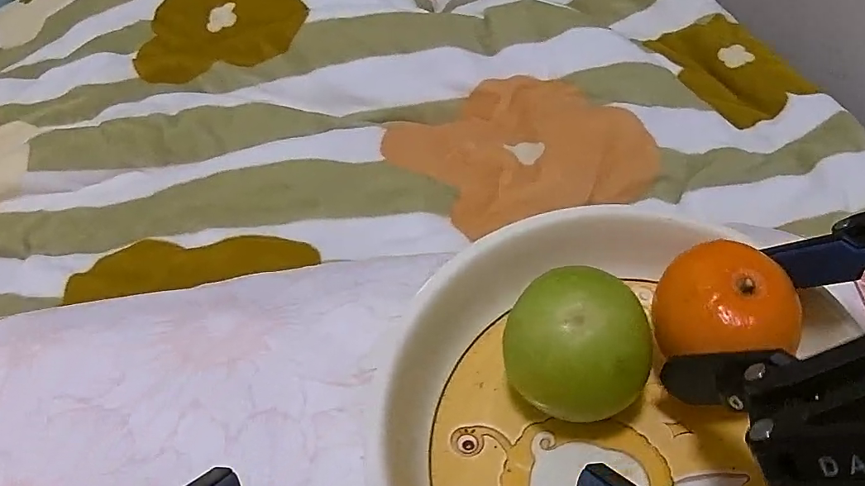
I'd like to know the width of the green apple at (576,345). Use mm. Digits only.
50

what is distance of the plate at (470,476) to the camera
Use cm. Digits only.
20.6

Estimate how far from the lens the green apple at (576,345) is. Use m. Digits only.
0.189

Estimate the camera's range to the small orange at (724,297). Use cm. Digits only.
19.4

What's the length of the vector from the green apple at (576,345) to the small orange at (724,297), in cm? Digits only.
5.9

